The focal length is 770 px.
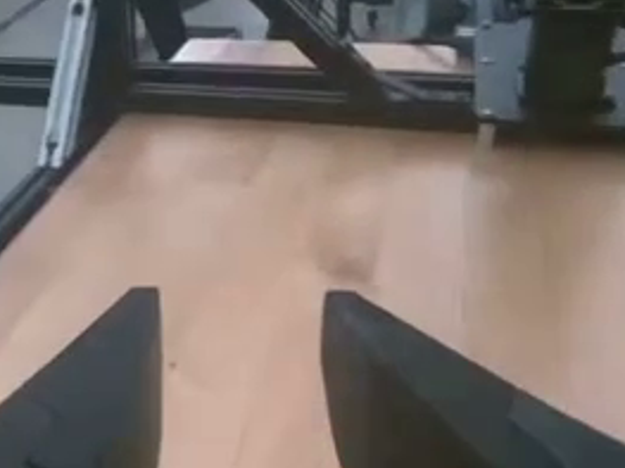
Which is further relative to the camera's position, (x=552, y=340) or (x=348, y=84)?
(x=348, y=84)

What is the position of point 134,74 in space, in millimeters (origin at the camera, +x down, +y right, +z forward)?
(-141, -158, 665)

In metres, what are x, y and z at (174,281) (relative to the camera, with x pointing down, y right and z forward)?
(0.029, -0.085, 0.463)

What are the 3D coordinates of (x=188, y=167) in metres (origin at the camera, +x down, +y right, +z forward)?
(-0.051, -0.096, 0.586)

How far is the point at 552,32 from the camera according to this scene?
582mm

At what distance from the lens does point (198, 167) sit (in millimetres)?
587

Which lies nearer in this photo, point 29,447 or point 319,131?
point 29,447

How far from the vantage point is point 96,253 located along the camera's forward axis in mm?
487

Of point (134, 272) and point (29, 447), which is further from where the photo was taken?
point (134, 272)

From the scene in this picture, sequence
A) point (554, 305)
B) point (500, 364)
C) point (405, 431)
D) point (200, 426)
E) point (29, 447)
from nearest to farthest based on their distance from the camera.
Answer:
1. point (29, 447)
2. point (405, 431)
3. point (200, 426)
4. point (500, 364)
5. point (554, 305)

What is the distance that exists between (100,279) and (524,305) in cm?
24.3

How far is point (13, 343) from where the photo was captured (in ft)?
1.344

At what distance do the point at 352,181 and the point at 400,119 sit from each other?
0.096 meters

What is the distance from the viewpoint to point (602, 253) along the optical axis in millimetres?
497

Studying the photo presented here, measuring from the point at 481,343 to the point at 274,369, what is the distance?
0.108 meters

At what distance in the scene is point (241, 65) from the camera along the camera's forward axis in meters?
0.689

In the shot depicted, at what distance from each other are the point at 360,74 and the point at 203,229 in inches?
7.82

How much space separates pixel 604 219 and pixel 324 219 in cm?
17.3

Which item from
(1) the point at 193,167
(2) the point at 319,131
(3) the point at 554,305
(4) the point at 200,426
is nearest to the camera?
(4) the point at 200,426

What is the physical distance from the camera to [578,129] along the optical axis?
23.72 inches

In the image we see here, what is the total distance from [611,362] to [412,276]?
0.364 ft

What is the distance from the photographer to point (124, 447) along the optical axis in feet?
0.242

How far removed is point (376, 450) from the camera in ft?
0.291
